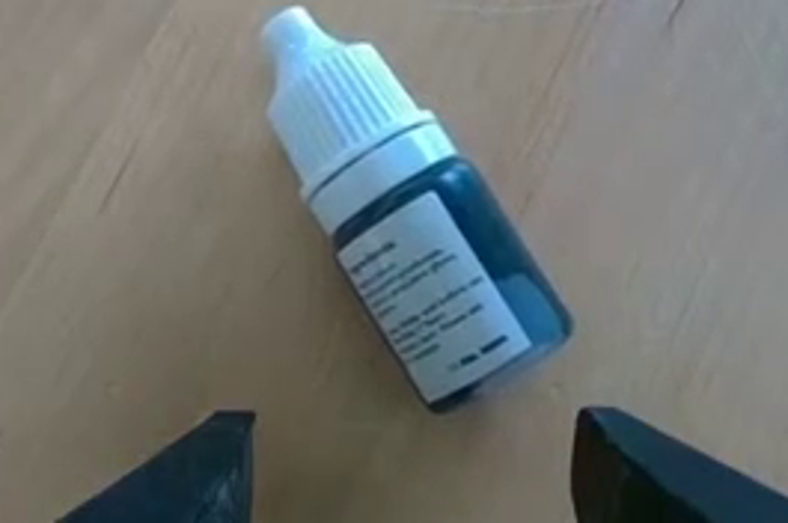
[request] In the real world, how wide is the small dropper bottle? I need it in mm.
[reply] Approx. 17 millimetres.
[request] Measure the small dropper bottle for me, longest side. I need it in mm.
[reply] Approx. 52 millimetres.
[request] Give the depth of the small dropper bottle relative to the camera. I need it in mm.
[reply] Approx. 110 millimetres.
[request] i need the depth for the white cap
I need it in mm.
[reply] Approx. 112 millimetres.
